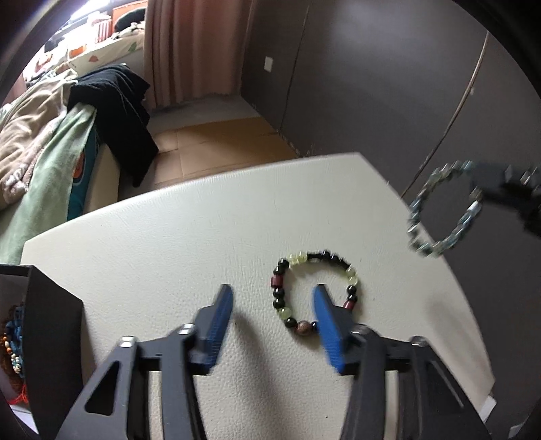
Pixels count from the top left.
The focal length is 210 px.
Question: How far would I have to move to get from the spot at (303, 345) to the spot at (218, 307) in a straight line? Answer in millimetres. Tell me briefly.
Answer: The spot at (303, 345) and the spot at (218, 307) sit about 64 mm from each other.

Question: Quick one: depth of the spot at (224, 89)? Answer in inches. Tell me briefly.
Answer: The distance from the camera to the spot at (224, 89) is 47.4 in.

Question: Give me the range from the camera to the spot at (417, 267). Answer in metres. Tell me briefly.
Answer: The camera sees the spot at (417, 267) at a depth of 0.158 m.

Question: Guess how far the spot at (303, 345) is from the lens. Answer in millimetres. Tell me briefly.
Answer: Measured from the camera, the spot at (303, 345) is 117 mm away.

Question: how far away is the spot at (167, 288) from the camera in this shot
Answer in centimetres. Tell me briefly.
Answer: The estimated depth of the spot at (167, 288) from the camera is 12.3 cm.

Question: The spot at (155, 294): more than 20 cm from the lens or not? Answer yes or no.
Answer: no

